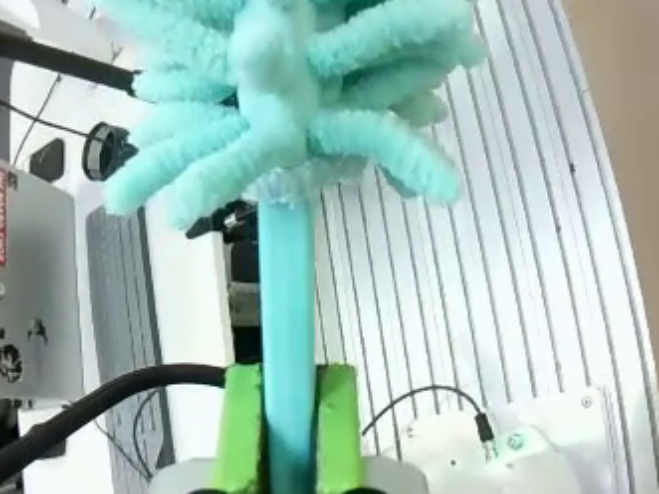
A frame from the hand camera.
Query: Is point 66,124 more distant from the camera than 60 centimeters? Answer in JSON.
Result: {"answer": true}
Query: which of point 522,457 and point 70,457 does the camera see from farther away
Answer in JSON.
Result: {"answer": "point 70,457"}
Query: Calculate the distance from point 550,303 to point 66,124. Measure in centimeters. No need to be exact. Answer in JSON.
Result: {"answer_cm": 87}
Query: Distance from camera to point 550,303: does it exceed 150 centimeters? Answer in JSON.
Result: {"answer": false}
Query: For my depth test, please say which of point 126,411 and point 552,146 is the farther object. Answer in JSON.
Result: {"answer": "point 126,411"}
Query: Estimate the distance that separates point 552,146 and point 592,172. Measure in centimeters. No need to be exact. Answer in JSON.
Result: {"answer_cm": 5}
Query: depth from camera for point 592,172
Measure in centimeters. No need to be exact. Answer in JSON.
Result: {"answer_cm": 69}
